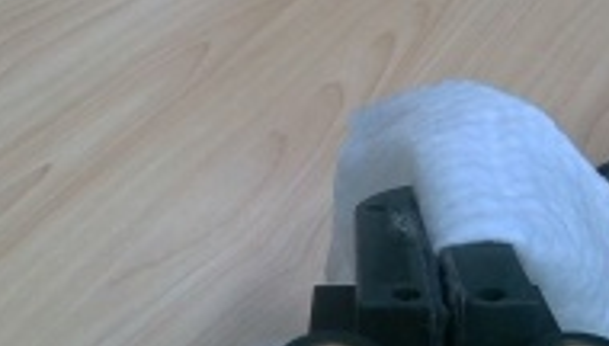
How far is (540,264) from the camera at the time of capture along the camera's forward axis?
0.09 m

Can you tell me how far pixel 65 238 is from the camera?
264 millimetres

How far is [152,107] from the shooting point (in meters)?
0.31

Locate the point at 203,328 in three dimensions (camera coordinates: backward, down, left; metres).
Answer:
(-0.243, 0.055, 0.035)

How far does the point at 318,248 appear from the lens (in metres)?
0.27

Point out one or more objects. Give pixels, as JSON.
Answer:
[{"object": "white tissue", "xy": [508, 181]}]

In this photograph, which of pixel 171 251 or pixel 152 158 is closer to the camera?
pixel 171 251

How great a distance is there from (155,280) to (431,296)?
189 millimetres

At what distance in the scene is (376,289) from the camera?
0.08 m

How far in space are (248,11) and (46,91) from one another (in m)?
0.11

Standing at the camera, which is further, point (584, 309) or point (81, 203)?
point (81, 203)

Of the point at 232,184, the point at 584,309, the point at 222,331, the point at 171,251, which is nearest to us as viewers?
the point at 584,309

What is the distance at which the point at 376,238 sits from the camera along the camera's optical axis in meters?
0.09

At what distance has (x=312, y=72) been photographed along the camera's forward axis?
33.4 cm

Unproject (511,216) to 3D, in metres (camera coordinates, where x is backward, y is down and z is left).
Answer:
(-0.096, 0.006, -0.029)

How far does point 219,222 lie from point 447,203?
0.18 meters

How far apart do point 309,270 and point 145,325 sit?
0.06m

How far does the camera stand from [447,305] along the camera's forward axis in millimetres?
81
